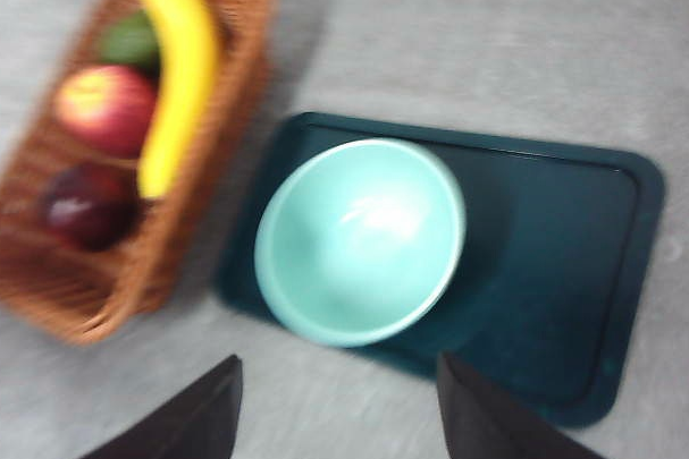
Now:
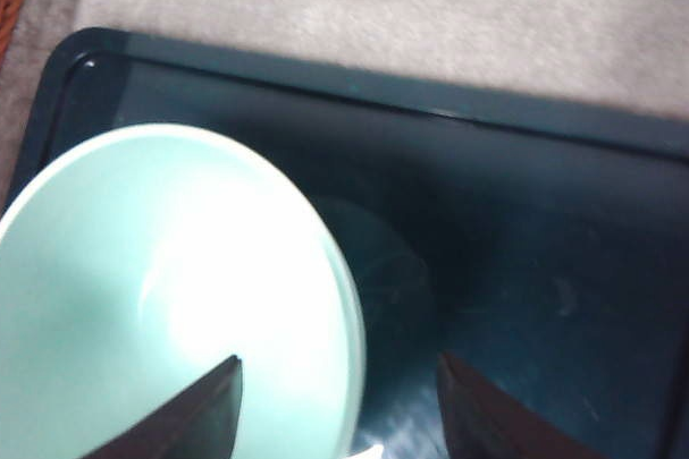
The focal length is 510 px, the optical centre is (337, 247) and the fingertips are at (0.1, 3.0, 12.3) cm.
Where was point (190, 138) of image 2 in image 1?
[380, 144]
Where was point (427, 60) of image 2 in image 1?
[487, 126]
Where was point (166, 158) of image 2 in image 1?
[365, 157]
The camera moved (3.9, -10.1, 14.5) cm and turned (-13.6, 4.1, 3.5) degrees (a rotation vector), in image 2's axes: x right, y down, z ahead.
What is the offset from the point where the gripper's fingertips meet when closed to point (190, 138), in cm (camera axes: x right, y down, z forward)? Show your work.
In image 1: (380, 144)
Lens distortion: small
With the camera's turn undone = (380, 144) rotated by (13.6, -4.1, -3.5) degrees = (334, 8)
Disparity in x = 334 − 190 = 144 px
Pixels from centre = 334 − 337 = -3 px
Depth = (focal length × move right − pixels from centre × move ahead) ÷ disparity = (510 × 3.9 − (-3) × 14.5) ÷ 144 = (1989 − (-43.5)) ÷ 144 = 2032.5 ÷ 144 = 14.1 cm
Right of the camera = (x − centre x) × depth ÷ focal length = (190 − 337) × 14.1 ÷ 510 = -4.1 cm
Down from the camera = (y − centre y) × depth ÷ focal length = (138 − 247) × 14.1 ÷ 510 = -3.0 cm
From the fingertips = (right, down, depth) − fingertips = (-4.1, -3.0, 14.1) − (0.1, 3.0, 12.3) = (-4.2, -6.0, 1.8) cm
Between the fingers? no
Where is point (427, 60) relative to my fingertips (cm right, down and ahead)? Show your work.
In image 1: (487, 126)
Lens distortion: small
With the camera's turn undone = (487, 126) rotated by (13.6, -4.1, -3.5) degrees = (448, -17)
Disparity in y = -17 − 60 = -77 px
Pixels from centre = -17 − 247 = -264 px
Depth = (focal length × move down − pixels from centre × move ahead) ÷ disparity = (510 × (-10.1) − (-264) × 14.5) ÷ (-77) = (-5151 − (-3828)) ÷ (-77) = -1323 ÷ (-77) = 17.2 cm
Right of the camera = (x − centre x) × depth ÷ focal length = (427 − 337) × 17.2 ÷ 510 = 3.0 cm
Down from the camera = (y − centre y) × depth ÷ focal length = (60 − 247) × 17.2 ÷ 510 = -6.3 cm
From the fingertips = (right, down, depth) − fingertips = (3.0, -6.3, 17.2) − (0.1, 3.0, 12.3) = (2.9, -9.3, 4.9) cm
Between the fingers? no
